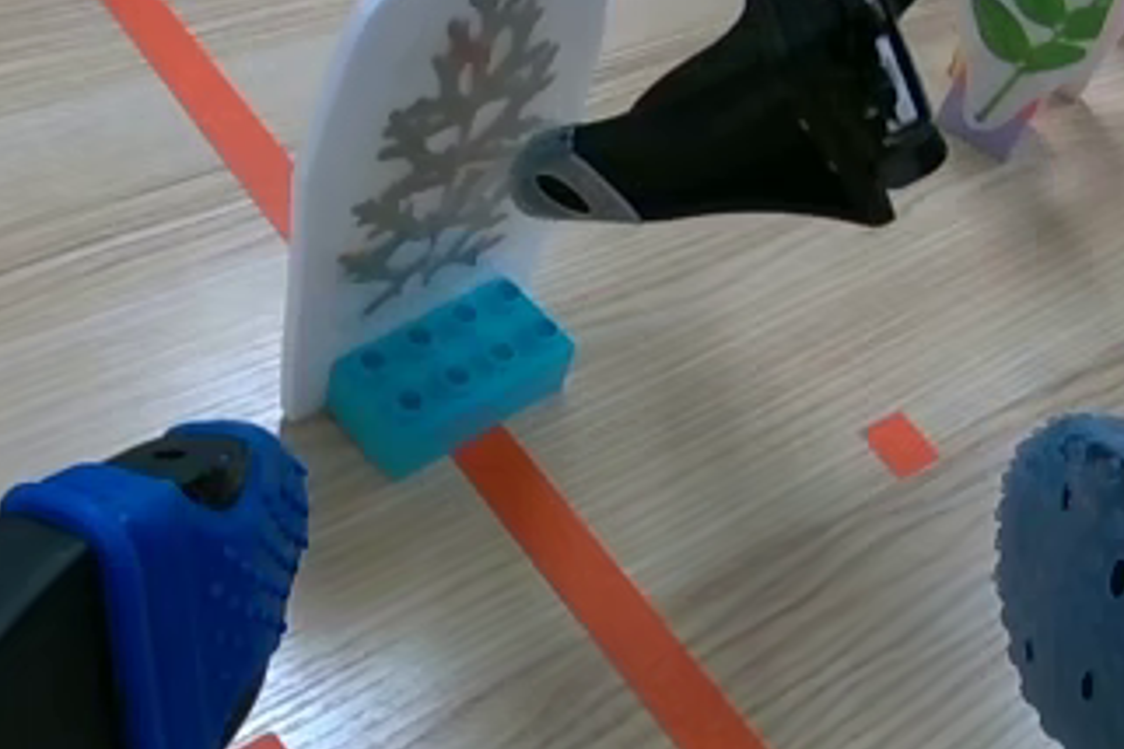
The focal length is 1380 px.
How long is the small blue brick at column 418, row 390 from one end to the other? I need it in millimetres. Around 67mm long.
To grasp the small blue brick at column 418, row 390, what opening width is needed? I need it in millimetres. About 36mm.
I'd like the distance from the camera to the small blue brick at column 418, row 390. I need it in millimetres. About 373mm.
